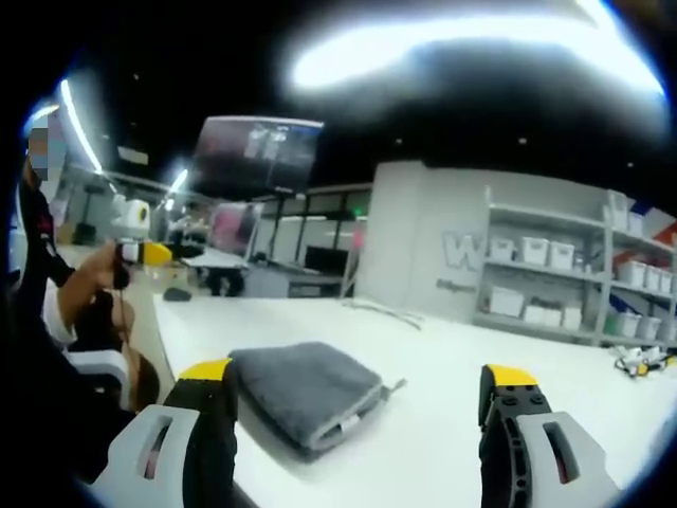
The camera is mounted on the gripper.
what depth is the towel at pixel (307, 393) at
About 22.4 centimetres from the camera.
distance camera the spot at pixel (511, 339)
Roughly 80.3 centimetres.
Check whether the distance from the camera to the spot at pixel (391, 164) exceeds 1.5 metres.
yes
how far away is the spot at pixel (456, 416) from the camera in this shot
27.3 centimetres, roughly.
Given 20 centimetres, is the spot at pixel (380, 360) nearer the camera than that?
no
